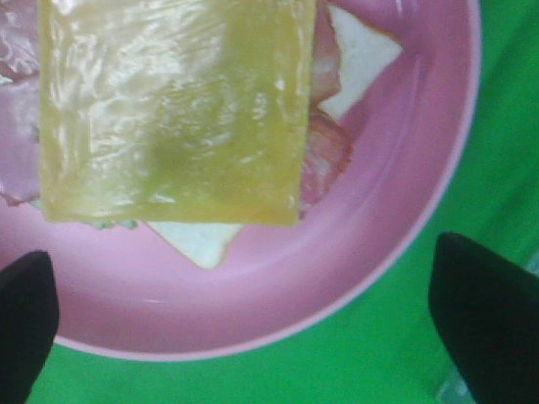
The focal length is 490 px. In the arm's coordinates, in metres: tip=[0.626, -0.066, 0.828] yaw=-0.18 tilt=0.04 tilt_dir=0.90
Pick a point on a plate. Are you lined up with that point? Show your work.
Plate: pixel (137, 303)
Where the gripper would land: (229, 199)
Gap right in the picture ≈ -0.036 m
Gap up in the picture ≈ -0.055 m
Picture right, in the arm's axes = (cos(yaw), sin(yaw)) = (cos(-0.18), sin(-0.18)) = (0.984, -0.179)
Picture up, in the arm's axes = (-sin(yaw), cos(yaw)) = (0.179, 0.984)
Move = gap right * picture right + gap up * picture up = -0.036 * (0.984, -0.179) + (-0.055) * (0.179, 0.984) = (-0.045, -0.048) m
New position = tip + move = (0.626, -0.066) + (-0.045, -0.048) = (0.581, -0.114) m
Length of the move = sqrt((-0.045)^2 + (-0.048)^2) = 0.066 m
Lined up (within 0.02 m)? 0.066 >= 0.02, so no
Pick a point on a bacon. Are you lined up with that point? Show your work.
Bacon: pixel (9, 22)
Where the gripper would land: (229, 199)
Gap right in the picture ≈ -0.071 m
Gap up in the picture ≈ 0.055 m
Picture right, in the arm's axes = (cos(yaw), sin(yaw)) = (cos(-0.18), sin(-0.18)) = (0.984, -0.179)
Picture up, in the arm's axes = (-sin(yaw), cos(yaw)) = (0.179, 0.984)
Move = gap right * picture right + gap up * picture up = -0.071 * (0.984, -0.179) + 0.055 * (0.179, 0.984) = (-0.060, 0.067) m
New position = tip + move = (0.626, -0.066) + (-0.060, 0.067) = (0.566, 0.001) m
Length of the move = sqrt((-0.060)^2 + 0.067^2) = 0.090 m
Lined up (within 0.02 m)? 0.090 >= 0.02, so no
